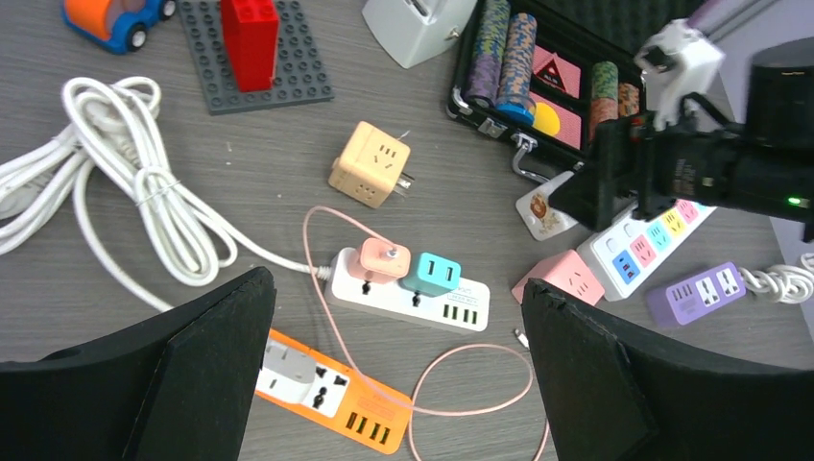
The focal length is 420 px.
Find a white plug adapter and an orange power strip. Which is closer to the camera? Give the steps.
White plug adapter: at (453, 311), depth ~ 40.2 cm
Orange power strip: at (371, 420), depth ~ 34.3 cm
Compare the depths: 34.3 < 40.2
Closer to the camera: orange power strip
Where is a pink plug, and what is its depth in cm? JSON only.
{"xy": [561, 269], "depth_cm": 42.8}
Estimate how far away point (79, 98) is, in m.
0.299
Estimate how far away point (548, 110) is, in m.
0.540
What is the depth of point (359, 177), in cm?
38.5
